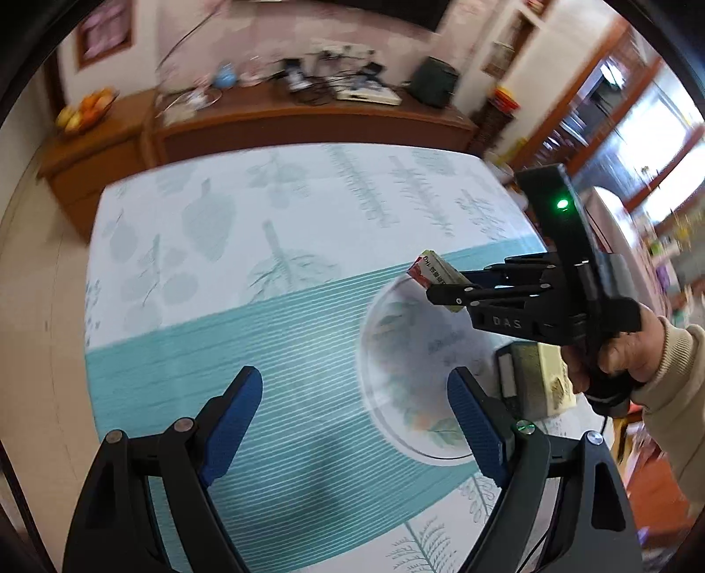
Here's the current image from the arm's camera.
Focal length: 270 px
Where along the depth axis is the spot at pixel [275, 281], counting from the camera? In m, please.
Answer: That's 0.234 m.
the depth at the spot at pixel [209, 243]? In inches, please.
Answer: 9.1 in.
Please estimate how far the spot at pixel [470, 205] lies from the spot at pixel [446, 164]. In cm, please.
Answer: Best guess: 9.6 cm.
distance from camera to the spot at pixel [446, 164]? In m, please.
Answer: 0.409 m.
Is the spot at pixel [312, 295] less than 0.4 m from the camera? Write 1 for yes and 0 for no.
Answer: 1
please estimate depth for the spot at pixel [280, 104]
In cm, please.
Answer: It's roughly 87.4 cm from the lens.
